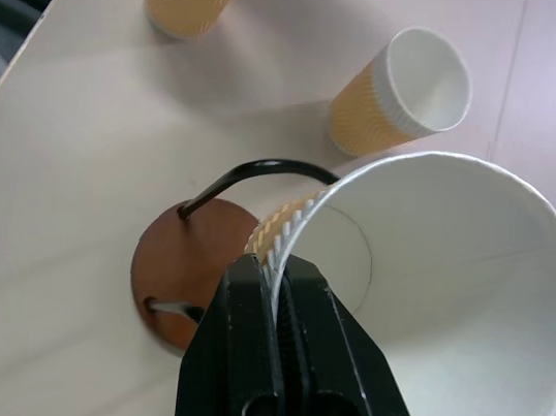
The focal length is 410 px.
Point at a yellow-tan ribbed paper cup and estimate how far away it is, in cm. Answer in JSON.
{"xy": [417, 59], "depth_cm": 29.0}
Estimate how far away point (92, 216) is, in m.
0.26
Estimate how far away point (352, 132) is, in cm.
31.3
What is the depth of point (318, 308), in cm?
7.0
